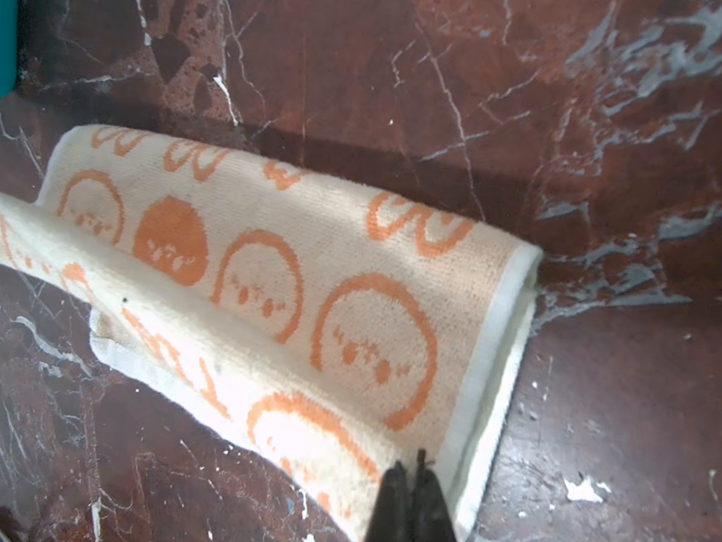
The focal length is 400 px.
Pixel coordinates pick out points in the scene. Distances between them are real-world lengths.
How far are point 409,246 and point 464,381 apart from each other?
0.043 metres

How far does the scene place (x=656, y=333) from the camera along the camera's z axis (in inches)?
4.69

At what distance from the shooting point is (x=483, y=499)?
16.0 centimetres

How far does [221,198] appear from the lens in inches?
7.14

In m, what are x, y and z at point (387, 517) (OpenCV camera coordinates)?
(0.005, 0.043, 0.077)

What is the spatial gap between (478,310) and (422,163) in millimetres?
63

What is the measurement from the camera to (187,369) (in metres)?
0.156

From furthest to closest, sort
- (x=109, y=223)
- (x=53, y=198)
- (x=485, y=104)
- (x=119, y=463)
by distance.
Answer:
(x=119, y=463) → (x=53, y=198) → (x=109, y=223) → (x=485, y=104)

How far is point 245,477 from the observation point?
0.240m

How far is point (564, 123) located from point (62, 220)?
0.751 ft

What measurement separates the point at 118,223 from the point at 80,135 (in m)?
0.063

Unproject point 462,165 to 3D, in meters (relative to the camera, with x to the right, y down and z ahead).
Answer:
(0.038, -0.037, 0.146)

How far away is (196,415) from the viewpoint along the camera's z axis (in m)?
0.247

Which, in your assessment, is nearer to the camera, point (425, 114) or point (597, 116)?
point (597, 116)

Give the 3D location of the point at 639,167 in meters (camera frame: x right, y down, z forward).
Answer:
(0.086, -0.030, 0.115)

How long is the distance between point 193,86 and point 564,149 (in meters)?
0.187

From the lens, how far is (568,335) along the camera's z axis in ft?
0.439

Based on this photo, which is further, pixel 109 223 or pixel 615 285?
pixel 109 223

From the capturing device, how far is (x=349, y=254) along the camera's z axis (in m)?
0.144

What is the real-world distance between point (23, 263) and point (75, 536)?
0.266 metres

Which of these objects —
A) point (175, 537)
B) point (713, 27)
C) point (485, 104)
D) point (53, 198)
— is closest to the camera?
point (713, 27)

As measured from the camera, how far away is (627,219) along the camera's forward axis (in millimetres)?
119

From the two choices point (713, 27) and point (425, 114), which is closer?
point (713, 27)
